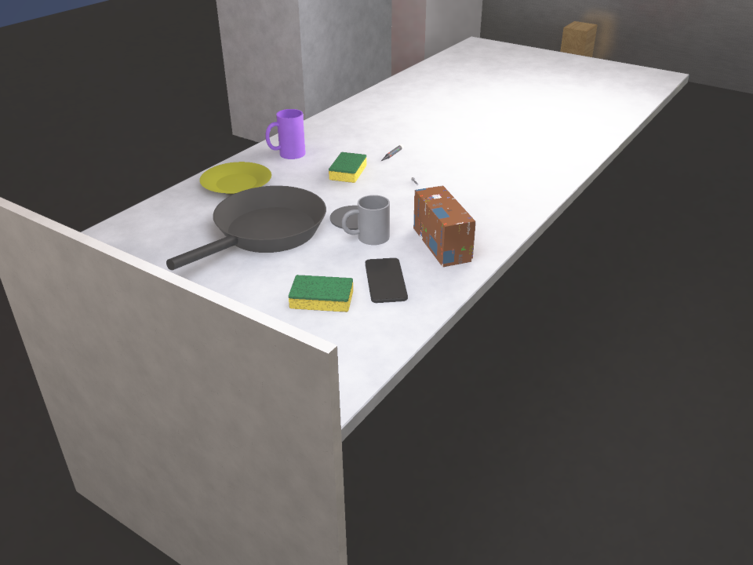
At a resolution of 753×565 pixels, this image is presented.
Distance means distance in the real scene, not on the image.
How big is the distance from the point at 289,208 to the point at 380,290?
0.391m

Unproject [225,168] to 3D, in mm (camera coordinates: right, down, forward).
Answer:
(-373, -282, 1795)

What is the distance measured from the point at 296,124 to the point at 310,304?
671 mm

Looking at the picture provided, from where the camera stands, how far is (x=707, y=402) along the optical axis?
206.3 centimetres

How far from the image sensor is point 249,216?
1.613 meters

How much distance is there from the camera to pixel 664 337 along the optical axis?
231.1 cm

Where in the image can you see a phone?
(386, 280)

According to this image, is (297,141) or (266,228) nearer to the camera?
(266,228)

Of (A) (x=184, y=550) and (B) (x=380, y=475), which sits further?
(B) (x=380, y=475)

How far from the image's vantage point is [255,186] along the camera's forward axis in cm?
172.4

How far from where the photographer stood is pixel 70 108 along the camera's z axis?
3992 mm

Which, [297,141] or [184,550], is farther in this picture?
[297,141]

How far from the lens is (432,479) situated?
1.841 meters

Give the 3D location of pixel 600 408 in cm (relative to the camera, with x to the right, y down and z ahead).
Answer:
(63.1, 35.5, 204.7)

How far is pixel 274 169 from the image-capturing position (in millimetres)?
1822

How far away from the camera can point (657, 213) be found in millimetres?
2983

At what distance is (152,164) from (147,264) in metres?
2.415

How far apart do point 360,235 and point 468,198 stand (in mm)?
312

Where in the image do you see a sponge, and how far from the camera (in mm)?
(347, 167), 1756 mm
